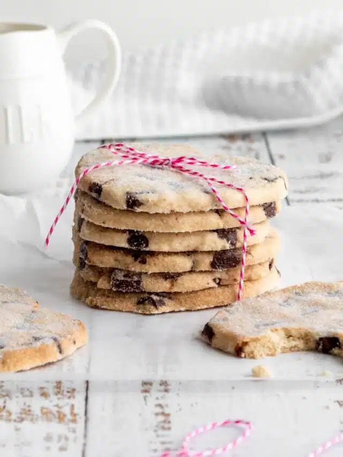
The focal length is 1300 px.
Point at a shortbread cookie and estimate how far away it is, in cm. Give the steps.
Pixel: (178, 184)
Edges: (76, 175), (285, 184)
Size in pixels = sqrt((285 - 76)**2 + (184 - 175)**2) = 209 px
Physical size ~ 7.6 cm
Distance from the camera = focal length * physical size / size in pixels = 1300 * 7.6 / 209 = 47.3 cm
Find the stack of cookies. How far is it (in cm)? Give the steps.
Pixel: (172, 232)
Edges: (74, 242), (280, 210)
Size in pixels = sqrt((280 - 74)**2 + (242 - 210)**2) = 208 px
Physical size ~ 7.6 cm
Distance from the camera = focal length * physical size / size in pixels = 1300 * 7.6 / 208 = 47.5 cm
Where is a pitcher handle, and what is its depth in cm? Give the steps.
Pixel: (111, 59)
Edges: (92, 21), (98, 106)
Size in pixels = sqrt((98 - 92)**2 + (106 - 21)**2) = 85 px
Physical size ~ 4.0 cm
Distance from the camera = focal length * physical size / size in pixels = 1300 * 4.0 / 85 = 61.2 cm
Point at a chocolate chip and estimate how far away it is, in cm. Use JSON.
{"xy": [153, 300], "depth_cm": 47.3}
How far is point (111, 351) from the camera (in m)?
0.445
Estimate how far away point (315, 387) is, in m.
0.422
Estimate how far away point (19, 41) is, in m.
0.567
